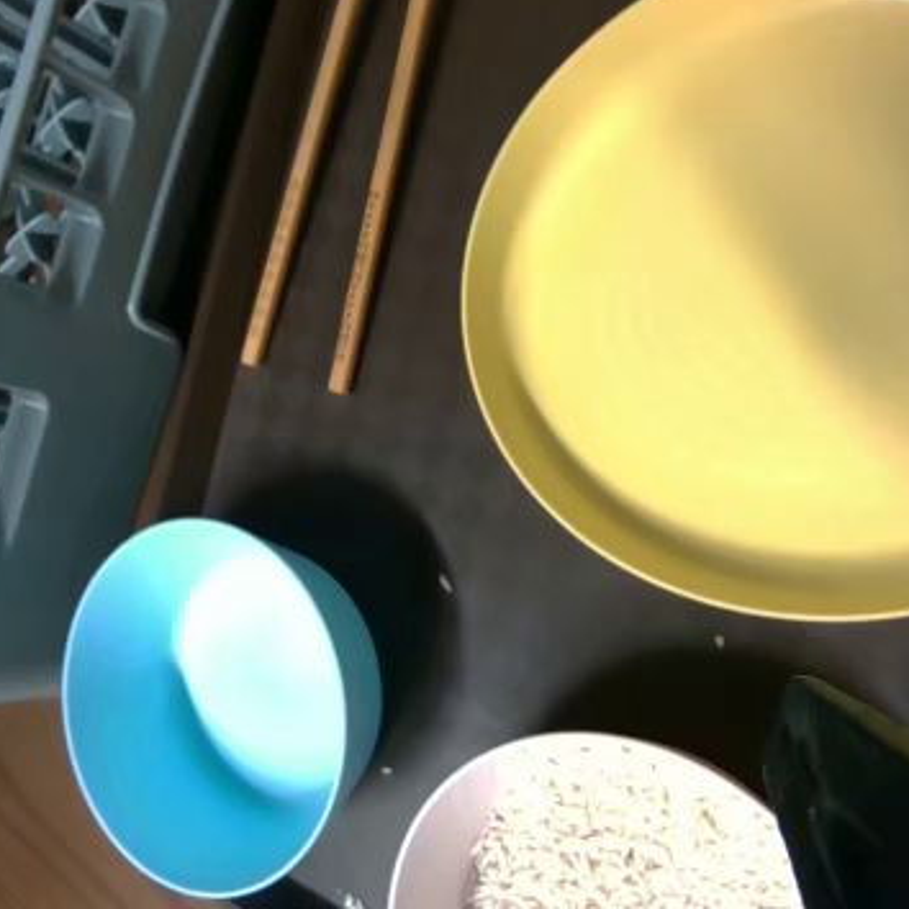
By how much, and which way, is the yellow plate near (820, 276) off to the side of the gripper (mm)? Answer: 129 mm right.
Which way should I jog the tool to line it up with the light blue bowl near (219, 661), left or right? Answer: Left.
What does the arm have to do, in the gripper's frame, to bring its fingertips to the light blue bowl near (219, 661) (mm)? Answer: 50 mm left, then 137 mm down, then 184 mm forward.
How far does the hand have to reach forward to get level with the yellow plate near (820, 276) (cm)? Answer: 15.6 cm.
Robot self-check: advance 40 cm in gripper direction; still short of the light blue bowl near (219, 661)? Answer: No.
